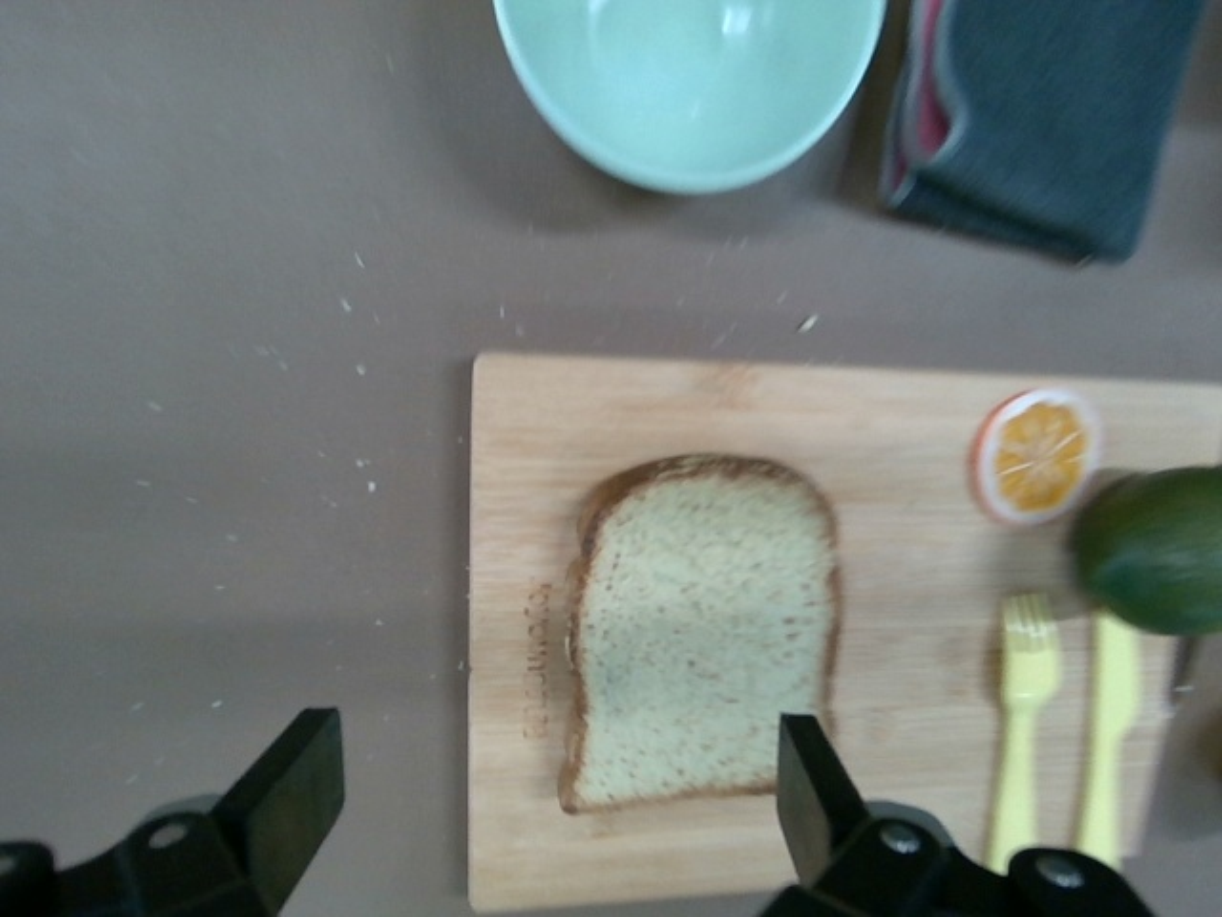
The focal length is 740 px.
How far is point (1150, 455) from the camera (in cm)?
31.9
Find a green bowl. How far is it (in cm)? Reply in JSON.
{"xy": [688, 79], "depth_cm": 25.8}
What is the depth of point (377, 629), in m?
0.30
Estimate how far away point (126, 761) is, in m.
0.29
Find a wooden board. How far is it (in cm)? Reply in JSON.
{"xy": [898, 430], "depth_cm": 29.9}
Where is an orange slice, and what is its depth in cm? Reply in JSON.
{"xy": [1035, 457], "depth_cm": 30.6}
